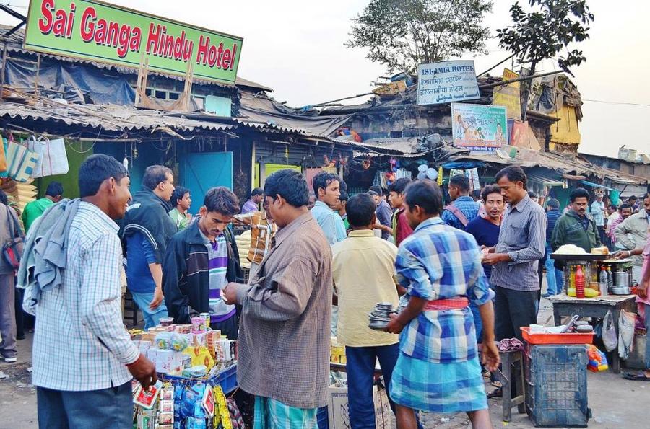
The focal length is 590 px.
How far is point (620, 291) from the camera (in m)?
7.066
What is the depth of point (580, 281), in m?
6.852
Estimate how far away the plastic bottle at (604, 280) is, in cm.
695.3
